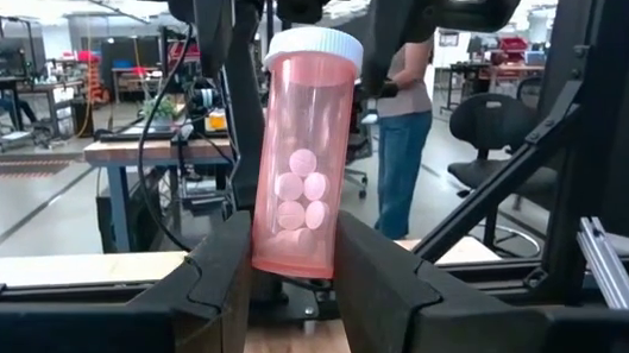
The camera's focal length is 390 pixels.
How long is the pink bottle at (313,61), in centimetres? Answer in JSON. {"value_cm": 7.3}
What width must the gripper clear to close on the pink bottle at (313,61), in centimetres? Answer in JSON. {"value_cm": 2.4}
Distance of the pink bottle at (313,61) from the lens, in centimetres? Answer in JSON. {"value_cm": 11.4}
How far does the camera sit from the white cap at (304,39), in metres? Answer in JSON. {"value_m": 0.115}
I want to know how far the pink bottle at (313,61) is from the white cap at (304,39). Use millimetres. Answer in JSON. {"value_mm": 7}
